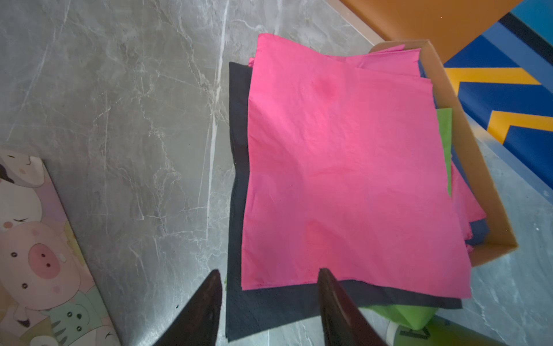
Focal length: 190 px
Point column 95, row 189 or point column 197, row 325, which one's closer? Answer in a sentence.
Point column 197, row 325 is nearer.
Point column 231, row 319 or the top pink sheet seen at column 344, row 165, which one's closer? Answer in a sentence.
Point column 231, row 319 is nearer.
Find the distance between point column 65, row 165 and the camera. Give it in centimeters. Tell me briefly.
20.9 cm, roughly.
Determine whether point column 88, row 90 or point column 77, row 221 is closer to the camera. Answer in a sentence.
It's point column 77, row 221.
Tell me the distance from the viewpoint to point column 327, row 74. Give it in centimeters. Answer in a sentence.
The camera is 20.0 cm from point column 327, row 74.
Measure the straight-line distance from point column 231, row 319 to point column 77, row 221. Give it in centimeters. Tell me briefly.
Roughly 19.5 cm.
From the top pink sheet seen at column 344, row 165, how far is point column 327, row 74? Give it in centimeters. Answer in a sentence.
They're about 9.0 cm apart.
